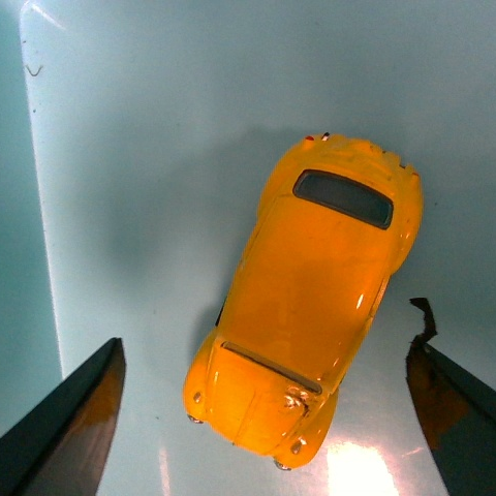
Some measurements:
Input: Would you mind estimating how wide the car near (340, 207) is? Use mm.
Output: That'd be about 35 mm.
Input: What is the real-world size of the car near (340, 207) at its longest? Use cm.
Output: around 8.5 cm
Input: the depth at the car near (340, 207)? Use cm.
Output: Roughly 9.7 cm from the viewpoint.
